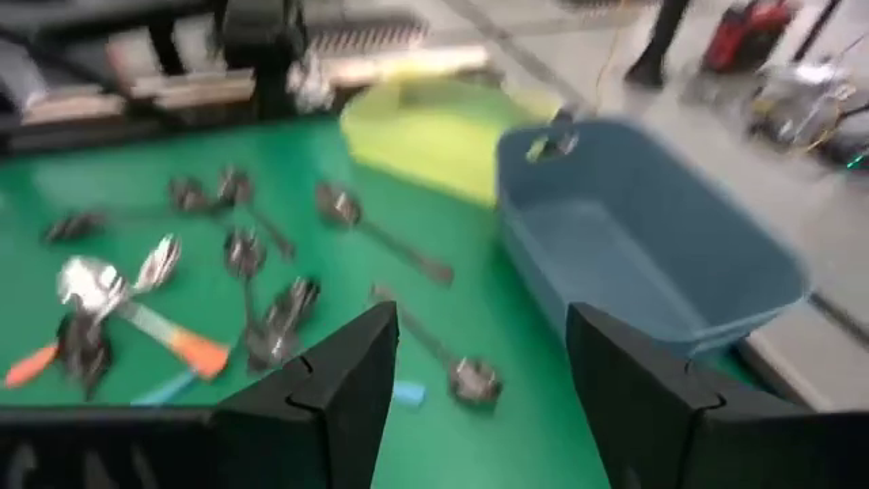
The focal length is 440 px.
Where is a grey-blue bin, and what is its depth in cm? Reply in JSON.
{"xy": [632, 242], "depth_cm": 52.9}
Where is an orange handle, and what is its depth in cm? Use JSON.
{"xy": [31, 366], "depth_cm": 37.0}
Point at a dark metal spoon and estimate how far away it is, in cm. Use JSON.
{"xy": [340, 208], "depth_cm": 52.2}
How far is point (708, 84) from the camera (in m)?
2.731
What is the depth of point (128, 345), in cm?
39.2
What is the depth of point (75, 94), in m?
0.642
